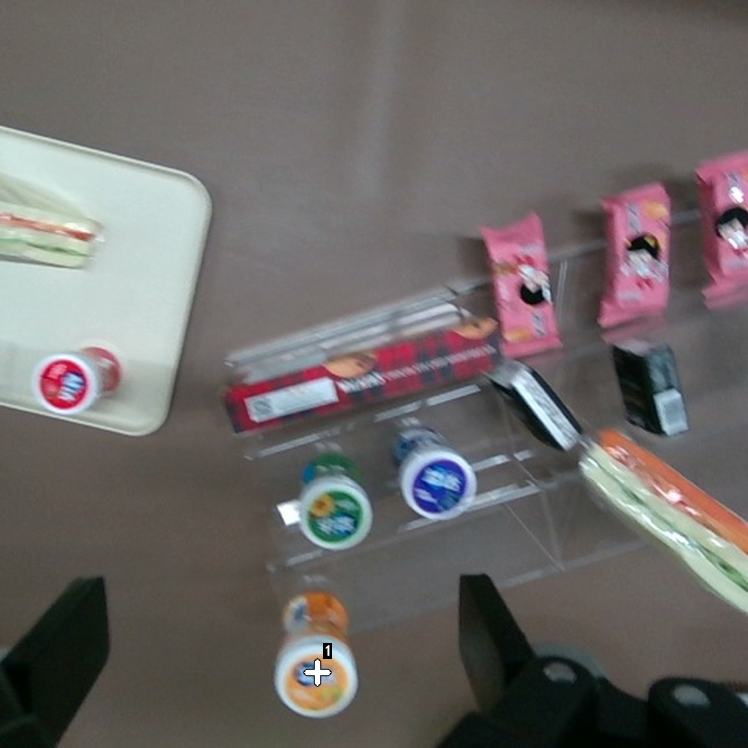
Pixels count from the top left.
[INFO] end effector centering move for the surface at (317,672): 0 inches right, then 7 inches down.
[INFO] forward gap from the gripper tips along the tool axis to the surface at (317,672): 9 inches.
